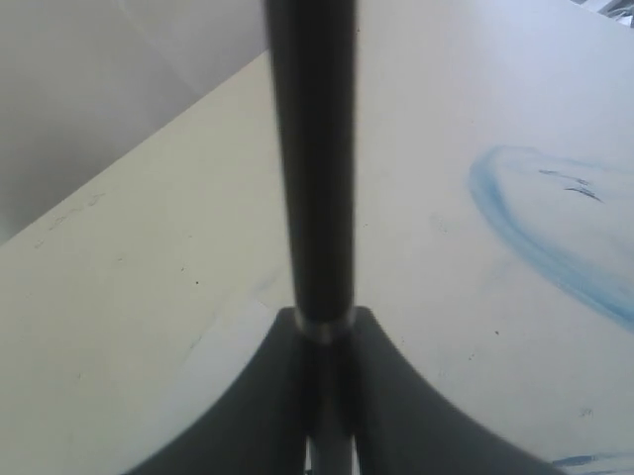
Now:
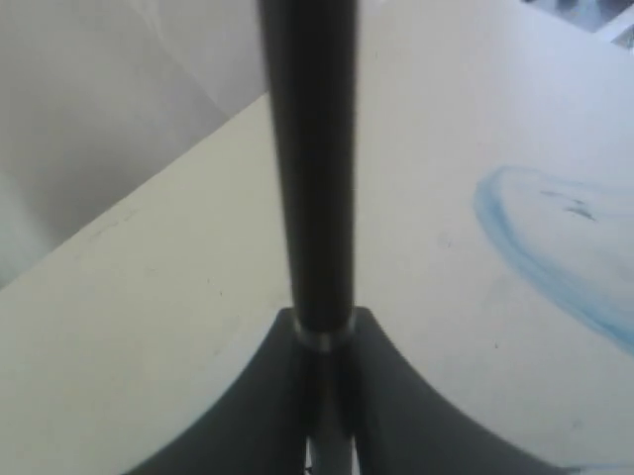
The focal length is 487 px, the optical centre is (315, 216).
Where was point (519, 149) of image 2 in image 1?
[514, 126]
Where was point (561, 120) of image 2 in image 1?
[556, 95]
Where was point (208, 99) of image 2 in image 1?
[179, 76]
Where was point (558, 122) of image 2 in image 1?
[553, 97]
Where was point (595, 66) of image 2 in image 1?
[590, 39]
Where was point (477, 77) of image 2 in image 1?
[467, 51]
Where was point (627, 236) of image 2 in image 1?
[630, 215]
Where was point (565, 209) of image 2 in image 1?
[564, 188]
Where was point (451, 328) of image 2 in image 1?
[449, 315]
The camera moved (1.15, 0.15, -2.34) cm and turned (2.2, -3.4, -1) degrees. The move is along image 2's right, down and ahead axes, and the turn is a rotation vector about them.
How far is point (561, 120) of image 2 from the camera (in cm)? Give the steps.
Match in image 1: (556, 95)
Lens distortion: small
Corrected for the turn = (556, 95) rotated by (-2.2, 3.4, 1) degrees = (593, 116)
Parallax in x = 593 − 561 = 32 px
Pixels from centre = 593 − 315 = 278 px
Depth = (focal length × move right − pixels from centre × move ahead) / parallax = (487 × 1.15 − 278 × (-2.34)) / 32 = (560.05 − (-650.52)) / 32 = 1210.57 / 32 = 37.8 cm
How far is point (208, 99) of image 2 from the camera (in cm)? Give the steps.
Match in image 1: (179, 76)
Lens distortion: small
Corrected for the turn = (179, 76) rotated by (-2.2, 3.4, 1) degrees = (213, 96)
Parallax in x = 213 − 208 = 5 px, too small to triangulate
Estimated depth ≈ 62.9 cm
